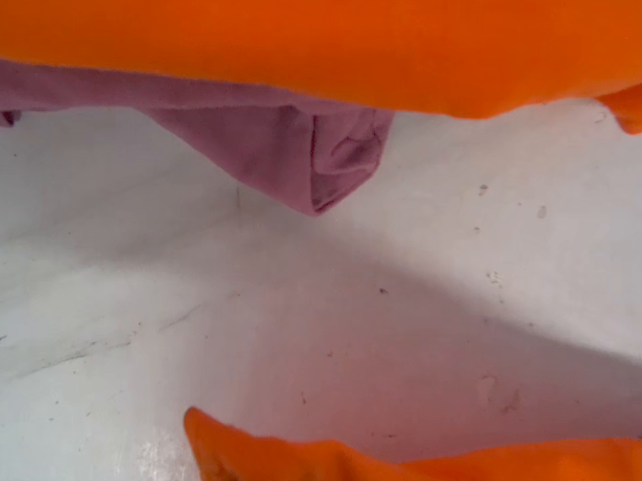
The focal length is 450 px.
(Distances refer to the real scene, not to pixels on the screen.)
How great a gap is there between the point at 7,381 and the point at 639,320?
22.4cm

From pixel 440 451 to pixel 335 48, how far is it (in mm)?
138

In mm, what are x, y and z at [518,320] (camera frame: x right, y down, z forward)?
(66, 26, 167)

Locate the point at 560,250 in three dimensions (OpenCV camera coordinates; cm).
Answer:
(7.9, 0.4, 16.7)

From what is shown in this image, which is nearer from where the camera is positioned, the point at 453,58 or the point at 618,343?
the point at 453,58

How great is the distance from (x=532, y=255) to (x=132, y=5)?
14.3 centimetres

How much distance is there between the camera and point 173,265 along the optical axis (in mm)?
153

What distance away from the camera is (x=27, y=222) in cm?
14.6

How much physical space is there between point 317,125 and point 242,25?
0.171 ft

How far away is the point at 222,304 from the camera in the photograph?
156 mm

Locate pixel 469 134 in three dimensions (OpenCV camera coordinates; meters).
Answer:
(0.047, -0.033, 0.160)

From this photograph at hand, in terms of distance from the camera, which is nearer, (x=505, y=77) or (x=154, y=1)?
(x=154, y=1)

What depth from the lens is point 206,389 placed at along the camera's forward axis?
158 mm

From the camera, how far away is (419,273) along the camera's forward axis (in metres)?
0.16

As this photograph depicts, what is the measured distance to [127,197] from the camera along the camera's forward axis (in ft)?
0.49

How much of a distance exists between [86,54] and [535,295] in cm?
15.3

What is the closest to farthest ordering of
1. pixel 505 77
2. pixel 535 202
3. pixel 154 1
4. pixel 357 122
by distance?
1. pixel 154 1
2. pixel 505 77
3. pixel 357 122
4. pixel 535 202

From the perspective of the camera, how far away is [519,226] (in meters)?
0.17

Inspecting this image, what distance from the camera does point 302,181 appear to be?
0.14m

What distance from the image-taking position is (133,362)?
0.505 ft

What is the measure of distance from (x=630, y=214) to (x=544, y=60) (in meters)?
0.09

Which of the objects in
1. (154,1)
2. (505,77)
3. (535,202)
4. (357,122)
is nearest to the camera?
(154,1)

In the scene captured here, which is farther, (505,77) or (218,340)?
(218,340)
